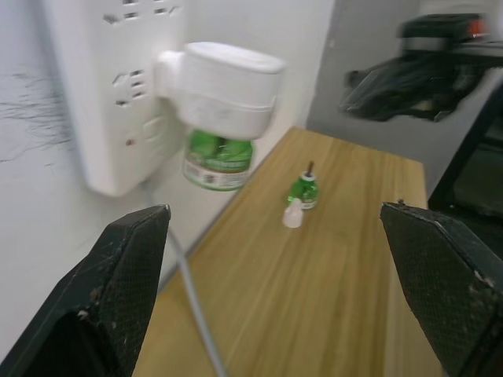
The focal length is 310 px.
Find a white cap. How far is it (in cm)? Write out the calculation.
Pixel: (292, 214)
Endpoints: (290, 228), (296, 199)
Size in pixels = sqrt((296 - 290)^2 + (228 - 199)^2) = 30 px
Real size: about 4.3 cm
Depth = focal length * real size / size in pixels = 310 * 4.3 / 30 = 44.4 cm
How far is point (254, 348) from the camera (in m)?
0.304
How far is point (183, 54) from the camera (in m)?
0.161
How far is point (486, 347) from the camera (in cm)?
6.1
